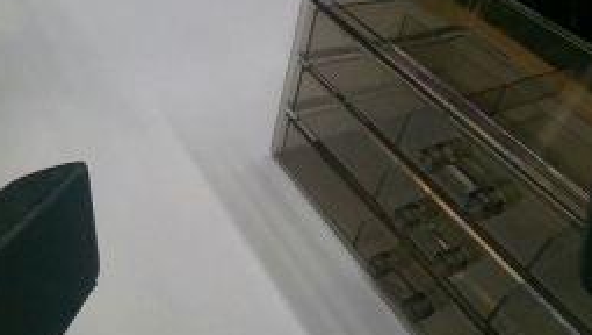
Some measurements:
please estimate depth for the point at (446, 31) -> 12.0 inches
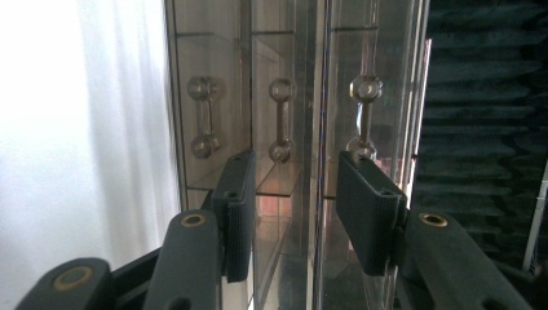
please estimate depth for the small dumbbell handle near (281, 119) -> 4.7 inches
